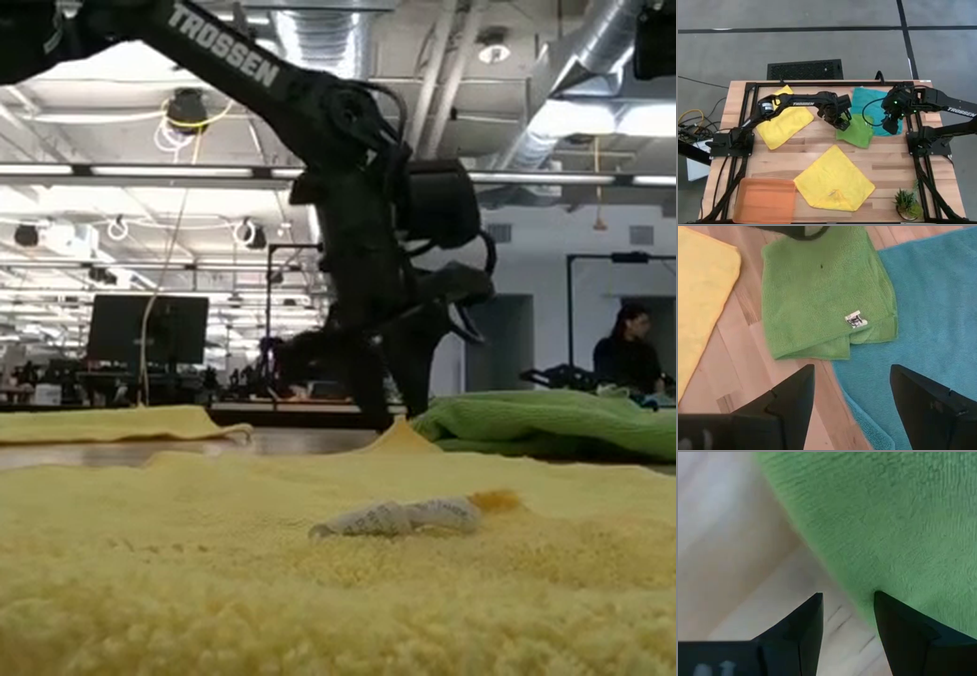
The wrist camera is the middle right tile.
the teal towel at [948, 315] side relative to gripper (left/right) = Right
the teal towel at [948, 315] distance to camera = 0.294 metres
